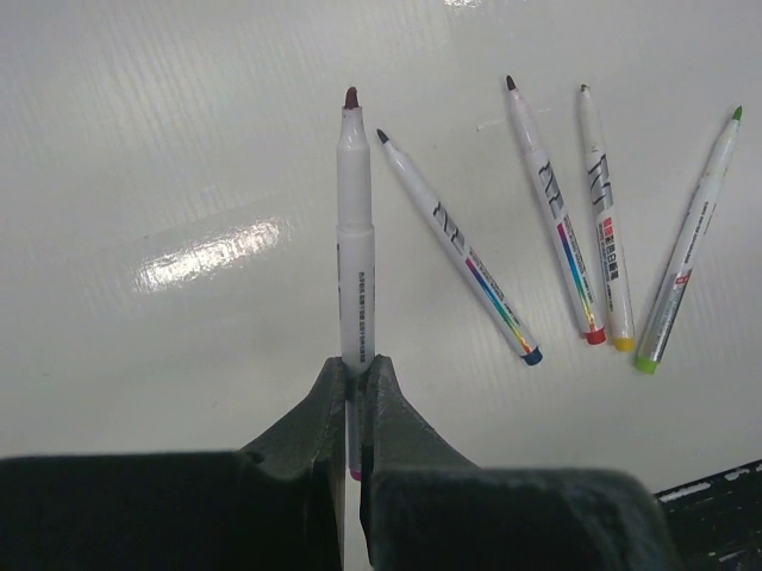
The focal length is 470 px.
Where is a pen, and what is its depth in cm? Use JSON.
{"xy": [461, 255], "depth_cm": 21.7}
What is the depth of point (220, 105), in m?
0.207
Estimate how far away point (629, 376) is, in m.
0.238
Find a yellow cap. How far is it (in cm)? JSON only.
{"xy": [623, 344], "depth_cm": 22.9}
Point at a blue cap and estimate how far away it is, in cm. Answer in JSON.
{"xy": [536, 356], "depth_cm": 22.7}
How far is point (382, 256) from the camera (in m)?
0.221
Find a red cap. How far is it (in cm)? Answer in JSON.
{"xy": [597, 338], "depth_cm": 22.8}
